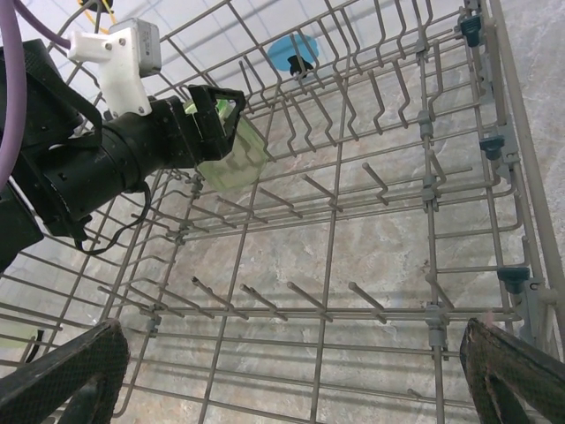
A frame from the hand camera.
Of the two, the point at (x=58, y=296) and the rack located at (x=331, y=208), the farther is the point at (x=58, y=296).
The range from the camera to the point at (x=233, y=175) is 40 centimetres.
The depth of the point at (x=115, y=363) is 9 centimetres.
The nearer to the camera, of the point at (x=357, y=326) and the point at (x=350, y=146), is the point at (x=357, y=326).
The point at (x=151, y=212) lies at roughly 57 centimetres from the camera.
The depth of the point at (x=246, y=91) is 62 centimetres.
